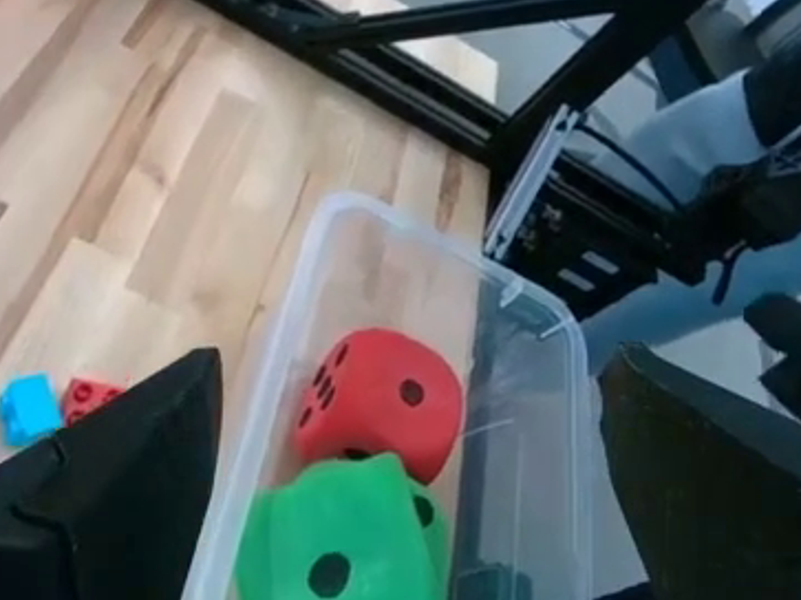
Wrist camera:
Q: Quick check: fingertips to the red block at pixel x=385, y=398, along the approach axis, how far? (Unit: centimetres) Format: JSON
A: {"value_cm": 28.3}
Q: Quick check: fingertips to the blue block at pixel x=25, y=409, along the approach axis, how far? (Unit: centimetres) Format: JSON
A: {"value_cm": 22.4}
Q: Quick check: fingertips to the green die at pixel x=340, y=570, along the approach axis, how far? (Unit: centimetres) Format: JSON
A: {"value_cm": 13.2}
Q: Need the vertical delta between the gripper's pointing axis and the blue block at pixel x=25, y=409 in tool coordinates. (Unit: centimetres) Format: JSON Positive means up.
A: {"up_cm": -15.0}
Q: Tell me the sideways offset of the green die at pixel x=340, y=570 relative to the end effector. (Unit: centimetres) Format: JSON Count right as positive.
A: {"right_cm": -1.2}
